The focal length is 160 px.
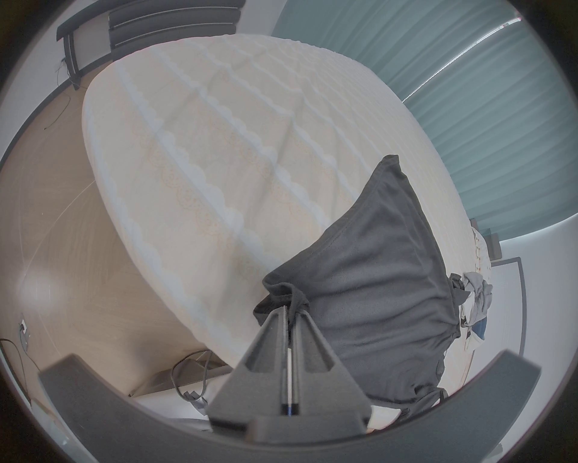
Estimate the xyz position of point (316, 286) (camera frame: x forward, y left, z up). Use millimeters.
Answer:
(140, -27, -51)

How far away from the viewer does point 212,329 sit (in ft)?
0.36

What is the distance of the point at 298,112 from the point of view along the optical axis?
0.20m

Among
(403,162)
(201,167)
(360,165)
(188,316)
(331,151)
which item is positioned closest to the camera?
(188,316)

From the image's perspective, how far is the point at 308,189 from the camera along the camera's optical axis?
0.573 feet

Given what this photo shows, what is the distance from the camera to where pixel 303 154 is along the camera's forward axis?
0.18m

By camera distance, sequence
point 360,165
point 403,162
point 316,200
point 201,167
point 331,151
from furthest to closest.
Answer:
point 403,162 → point 360,165 → point 331,151 → point 316,200 → point 201,167

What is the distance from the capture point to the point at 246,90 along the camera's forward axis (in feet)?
0.56

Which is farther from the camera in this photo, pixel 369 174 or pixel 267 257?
pixel 369 174

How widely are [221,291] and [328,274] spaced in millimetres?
99

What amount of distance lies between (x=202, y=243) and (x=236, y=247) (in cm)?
2.9

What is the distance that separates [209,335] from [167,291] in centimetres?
5.1

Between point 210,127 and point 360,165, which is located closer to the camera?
point 210,127

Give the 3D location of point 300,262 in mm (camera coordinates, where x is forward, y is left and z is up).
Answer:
(143, -11, -29)

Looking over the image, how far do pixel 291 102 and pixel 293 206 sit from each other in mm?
180

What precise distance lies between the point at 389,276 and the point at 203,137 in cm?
27.9

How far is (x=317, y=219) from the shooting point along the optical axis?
170 mm

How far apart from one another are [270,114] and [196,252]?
0.627ft

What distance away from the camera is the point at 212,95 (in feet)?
0.49

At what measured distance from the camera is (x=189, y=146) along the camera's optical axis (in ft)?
0.42

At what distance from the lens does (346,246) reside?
0.16 metres

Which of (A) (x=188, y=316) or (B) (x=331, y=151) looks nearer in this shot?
(A) (x=188, y=316)

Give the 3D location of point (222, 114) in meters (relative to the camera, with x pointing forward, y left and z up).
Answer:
(0.148, 0.077, 0.136)
